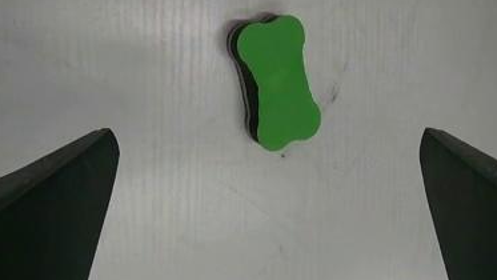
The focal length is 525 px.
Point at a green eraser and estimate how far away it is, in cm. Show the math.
Position in the image: (276, 80)
Endpoints: (241, 89), (305, 75)
Size in pixels = sqrt((305 - 241)^2 + (89 - 75)^2) = 66 px
Actual size: about 3.7 cm
Distance from the camera = focal length * actual size / size in pixels = 525 * 3.7 / 66 = 29.4 cm
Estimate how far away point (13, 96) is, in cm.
25.0
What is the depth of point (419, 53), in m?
0.34
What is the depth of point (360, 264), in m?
0.35
